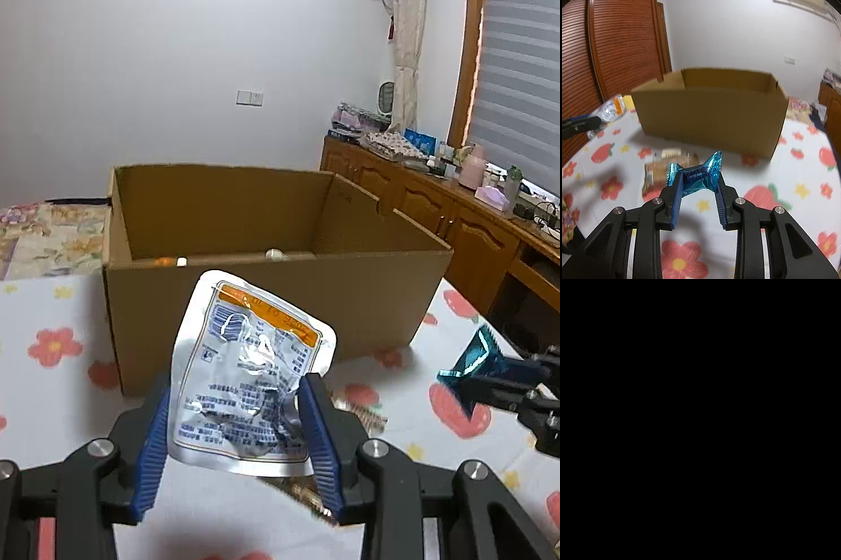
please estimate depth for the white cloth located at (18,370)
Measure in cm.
approx. 23.3 cm

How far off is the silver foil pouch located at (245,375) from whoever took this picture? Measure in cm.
approx. 12.0 cm

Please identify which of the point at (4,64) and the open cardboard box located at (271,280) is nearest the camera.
the open cardboard box located at (271,280)

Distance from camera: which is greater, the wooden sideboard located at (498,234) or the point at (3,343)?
the wooden sideboard located at (498,234)

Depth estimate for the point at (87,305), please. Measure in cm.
approx. 33.0 cm

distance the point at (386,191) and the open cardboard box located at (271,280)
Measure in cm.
approx. 179.9 cm

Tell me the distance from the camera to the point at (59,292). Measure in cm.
approx. 33.5 cm

